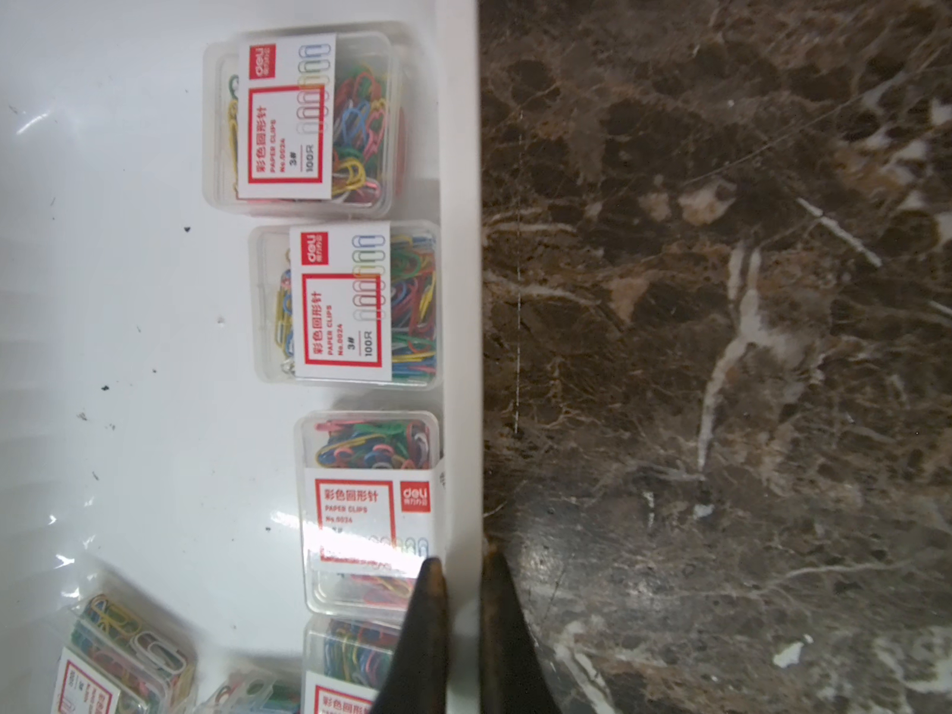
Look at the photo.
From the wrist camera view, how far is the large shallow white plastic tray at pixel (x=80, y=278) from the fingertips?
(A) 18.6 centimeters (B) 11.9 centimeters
(A) 18.6 centimeters

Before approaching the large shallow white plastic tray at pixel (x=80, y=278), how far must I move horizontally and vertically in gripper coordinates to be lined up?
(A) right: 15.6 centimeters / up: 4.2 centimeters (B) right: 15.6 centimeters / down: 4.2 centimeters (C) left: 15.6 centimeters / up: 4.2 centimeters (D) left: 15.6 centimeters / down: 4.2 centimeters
(C) left: 15.6 centimeters / up: 4.2 centimeters

